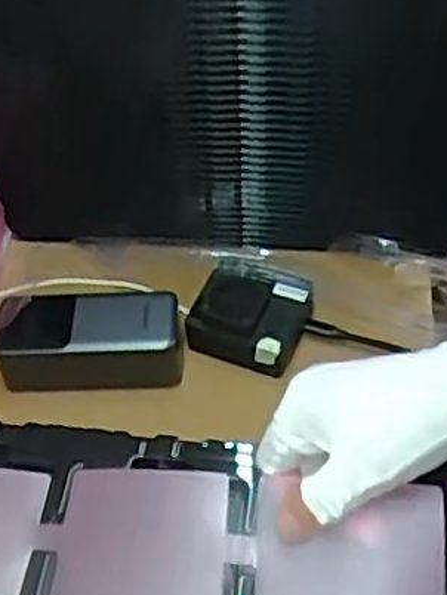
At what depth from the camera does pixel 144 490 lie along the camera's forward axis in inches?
17.66

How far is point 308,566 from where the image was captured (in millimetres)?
423

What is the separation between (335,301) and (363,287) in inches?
1.26

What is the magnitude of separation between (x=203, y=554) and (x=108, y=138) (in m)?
0.339

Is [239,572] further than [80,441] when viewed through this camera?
No

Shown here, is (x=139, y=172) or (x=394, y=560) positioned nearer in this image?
(x=394, y=560)

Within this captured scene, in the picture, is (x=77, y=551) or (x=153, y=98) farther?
(x=153, y=98)

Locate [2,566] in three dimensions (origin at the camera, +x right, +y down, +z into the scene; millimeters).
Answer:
(-115, 139, 448)

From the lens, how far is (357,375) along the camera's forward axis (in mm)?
416

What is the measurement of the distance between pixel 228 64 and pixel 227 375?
22.5 cm

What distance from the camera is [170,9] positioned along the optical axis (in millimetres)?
555

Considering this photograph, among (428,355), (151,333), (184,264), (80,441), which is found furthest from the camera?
(184,264)

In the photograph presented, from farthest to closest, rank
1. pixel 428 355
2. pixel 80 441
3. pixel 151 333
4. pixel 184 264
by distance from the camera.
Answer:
pixel 184 264
pixel 151 333
pixel 80 441
pixel 428 355

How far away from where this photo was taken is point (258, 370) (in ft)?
2.048

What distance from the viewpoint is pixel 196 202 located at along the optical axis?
697 mm

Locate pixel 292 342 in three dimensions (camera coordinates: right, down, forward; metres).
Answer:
(0.049, 0.032, 0.620)

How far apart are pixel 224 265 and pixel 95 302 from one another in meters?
0.104

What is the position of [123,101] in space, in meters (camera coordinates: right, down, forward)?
(-0.074, -0.145, 0.623)

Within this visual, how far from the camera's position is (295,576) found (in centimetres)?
42.4

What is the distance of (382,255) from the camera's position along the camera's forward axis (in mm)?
675

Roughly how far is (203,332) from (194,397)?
0.162 ft

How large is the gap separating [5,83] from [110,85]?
0.248ft

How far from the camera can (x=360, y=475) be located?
39.7 cm
